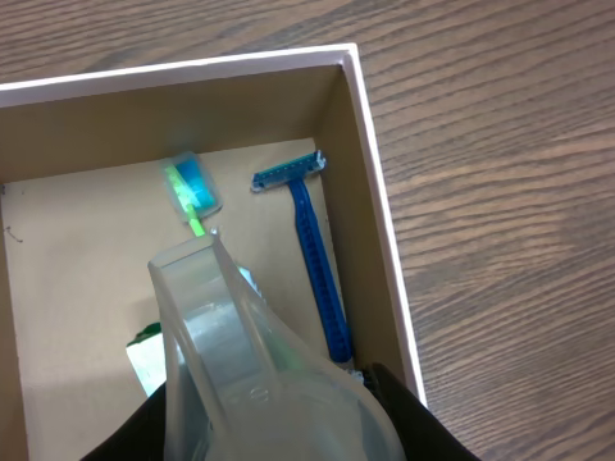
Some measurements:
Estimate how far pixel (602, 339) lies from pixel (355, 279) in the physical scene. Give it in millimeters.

The distance is about 171 millimeters.

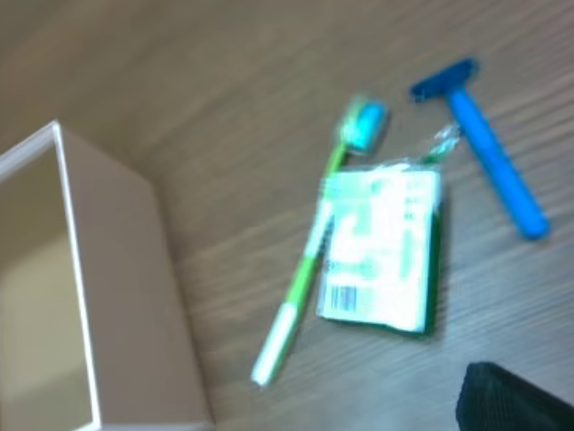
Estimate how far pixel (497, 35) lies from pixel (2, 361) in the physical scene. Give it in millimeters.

The distance is about 430 millimeters.

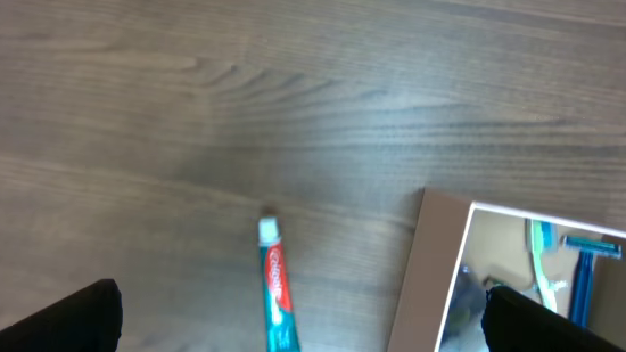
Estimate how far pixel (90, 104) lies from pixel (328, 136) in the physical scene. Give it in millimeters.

The distance is about 236 millimeters.

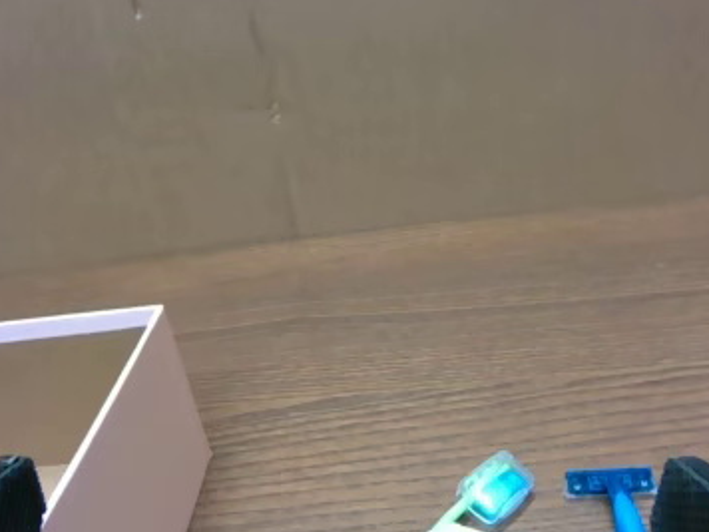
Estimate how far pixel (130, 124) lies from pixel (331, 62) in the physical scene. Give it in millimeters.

The distance is about 199 millimeters.

